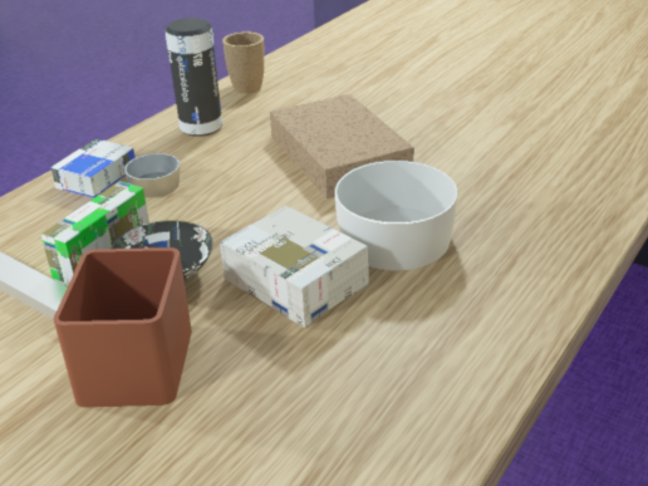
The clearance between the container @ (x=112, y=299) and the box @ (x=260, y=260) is 64 mm.
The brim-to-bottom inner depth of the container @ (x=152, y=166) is 22 mm.
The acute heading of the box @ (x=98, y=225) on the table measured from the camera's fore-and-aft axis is 32°.
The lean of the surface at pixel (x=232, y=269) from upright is 0°.
